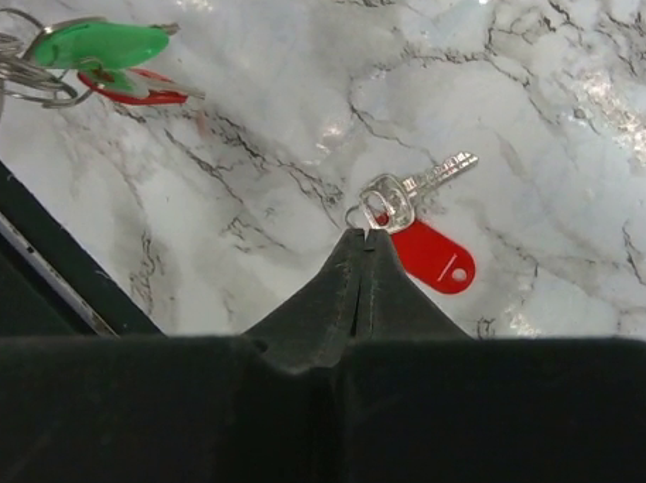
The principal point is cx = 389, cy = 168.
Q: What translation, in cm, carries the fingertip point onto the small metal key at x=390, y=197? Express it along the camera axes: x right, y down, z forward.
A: (0.7, -0.7, 9.1)
